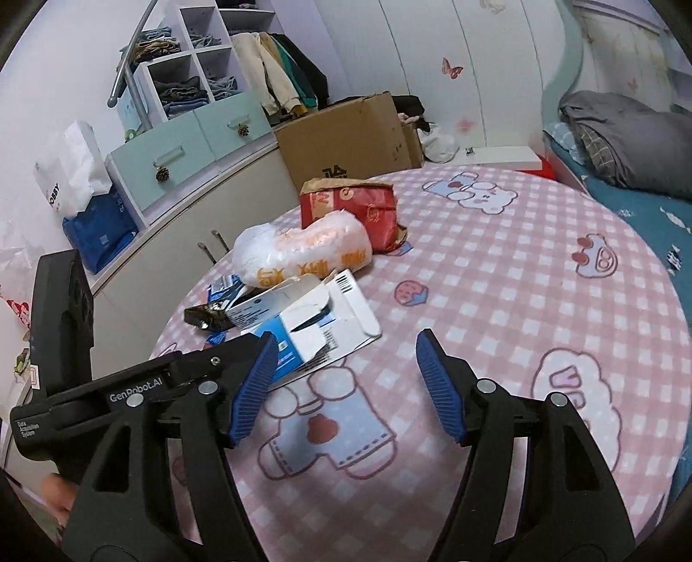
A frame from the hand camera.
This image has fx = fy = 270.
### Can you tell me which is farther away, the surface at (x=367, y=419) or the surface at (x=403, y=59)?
the surface at (x=403, y=59)

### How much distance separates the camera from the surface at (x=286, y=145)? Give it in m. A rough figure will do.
1.01 m

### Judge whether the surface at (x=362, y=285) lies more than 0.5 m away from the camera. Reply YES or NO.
NO

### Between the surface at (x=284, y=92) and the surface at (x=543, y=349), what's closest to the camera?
the surface at (x=543, y=349)

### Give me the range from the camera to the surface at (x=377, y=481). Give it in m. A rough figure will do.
0.10 m

